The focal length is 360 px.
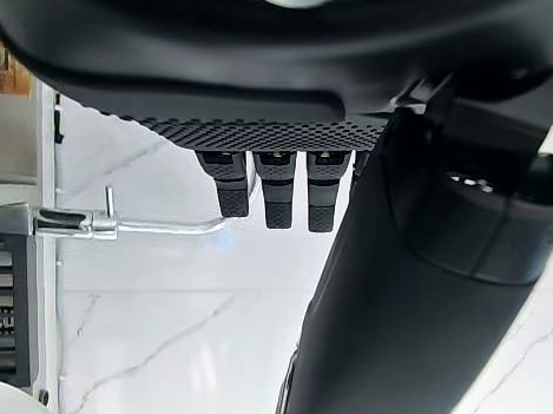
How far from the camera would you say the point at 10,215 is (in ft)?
1.493

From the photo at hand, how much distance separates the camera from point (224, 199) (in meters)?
0.189

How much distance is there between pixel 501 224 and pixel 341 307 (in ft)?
0.098

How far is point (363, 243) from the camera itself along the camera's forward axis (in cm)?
5.9

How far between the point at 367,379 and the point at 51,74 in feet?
0.257

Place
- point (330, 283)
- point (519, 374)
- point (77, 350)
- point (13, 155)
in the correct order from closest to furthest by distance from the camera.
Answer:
point (330, 283), point (13, 155), point (77, 350), point (519, 374)

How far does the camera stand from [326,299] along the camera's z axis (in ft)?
0.224

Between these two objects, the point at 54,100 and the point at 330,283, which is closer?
the point at 330,283

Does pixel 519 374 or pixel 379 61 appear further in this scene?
pixel 519 374

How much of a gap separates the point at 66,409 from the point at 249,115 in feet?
2.503

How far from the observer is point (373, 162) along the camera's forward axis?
6.0 centimetres

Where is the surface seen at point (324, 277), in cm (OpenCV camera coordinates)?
(1.0, 1.4, 7.0)

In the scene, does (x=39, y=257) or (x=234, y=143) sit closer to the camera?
(x=234, y=143)

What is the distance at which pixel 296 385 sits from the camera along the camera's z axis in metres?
0.080

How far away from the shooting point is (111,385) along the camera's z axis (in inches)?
25.93

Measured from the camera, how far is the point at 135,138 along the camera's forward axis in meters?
0.632

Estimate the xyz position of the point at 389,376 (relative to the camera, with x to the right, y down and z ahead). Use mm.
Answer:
(21, 32, 65)

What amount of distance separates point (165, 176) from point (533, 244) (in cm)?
64.8

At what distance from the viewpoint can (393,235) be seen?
0.182ft

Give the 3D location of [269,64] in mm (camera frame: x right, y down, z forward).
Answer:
(-1, -22, 57)

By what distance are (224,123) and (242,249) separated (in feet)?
2.085

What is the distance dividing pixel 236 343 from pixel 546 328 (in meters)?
0.755

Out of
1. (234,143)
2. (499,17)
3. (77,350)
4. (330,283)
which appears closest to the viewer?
(499,17)
